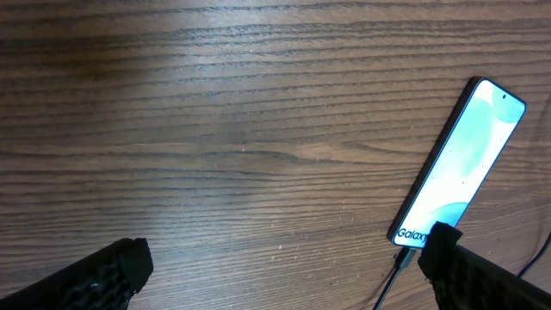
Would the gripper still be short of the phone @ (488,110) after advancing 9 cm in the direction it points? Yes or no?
Yes
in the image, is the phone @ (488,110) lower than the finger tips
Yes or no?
No
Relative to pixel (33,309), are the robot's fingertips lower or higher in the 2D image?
Higher
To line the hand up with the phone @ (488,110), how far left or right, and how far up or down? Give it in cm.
Right by 17.6 cm, then up by 0.5 cm
